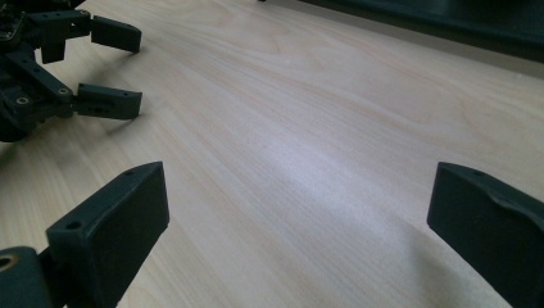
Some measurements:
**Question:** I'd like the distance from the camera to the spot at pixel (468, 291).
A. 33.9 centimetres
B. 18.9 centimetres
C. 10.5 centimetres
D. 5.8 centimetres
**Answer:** C

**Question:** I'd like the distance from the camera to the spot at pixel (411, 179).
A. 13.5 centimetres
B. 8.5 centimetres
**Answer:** A

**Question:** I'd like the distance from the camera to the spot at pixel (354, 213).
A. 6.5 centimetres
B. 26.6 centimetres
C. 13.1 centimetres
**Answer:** C

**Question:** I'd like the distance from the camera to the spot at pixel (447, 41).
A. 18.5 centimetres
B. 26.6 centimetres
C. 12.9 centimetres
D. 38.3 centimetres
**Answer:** A

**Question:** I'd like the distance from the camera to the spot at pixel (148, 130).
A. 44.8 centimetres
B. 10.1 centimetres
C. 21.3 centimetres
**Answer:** C

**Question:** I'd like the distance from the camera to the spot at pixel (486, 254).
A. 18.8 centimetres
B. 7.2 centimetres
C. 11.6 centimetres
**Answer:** B

